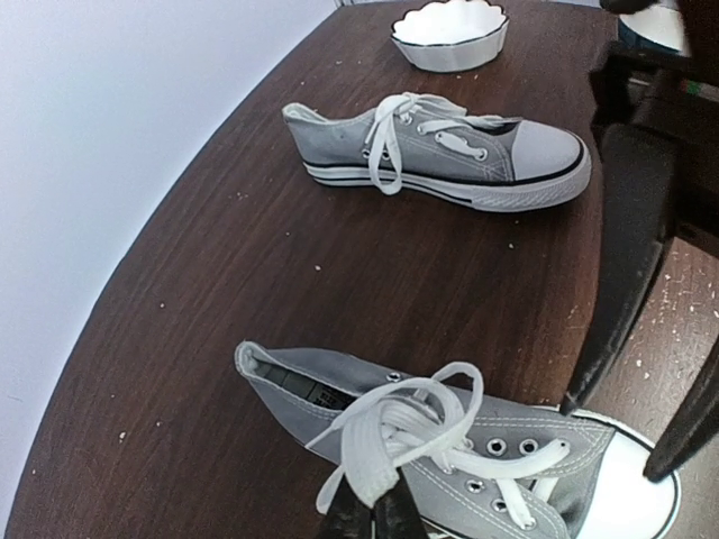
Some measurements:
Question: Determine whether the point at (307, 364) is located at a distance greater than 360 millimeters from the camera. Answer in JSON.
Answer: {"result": false}

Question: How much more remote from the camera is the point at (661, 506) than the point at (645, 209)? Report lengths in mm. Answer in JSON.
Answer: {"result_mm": 50}

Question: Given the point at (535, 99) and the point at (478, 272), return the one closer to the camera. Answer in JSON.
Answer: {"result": "point at (478, 272)"}

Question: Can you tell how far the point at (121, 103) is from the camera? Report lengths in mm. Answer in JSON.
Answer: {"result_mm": 378}

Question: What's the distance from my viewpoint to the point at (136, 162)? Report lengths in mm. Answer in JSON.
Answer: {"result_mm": 422}

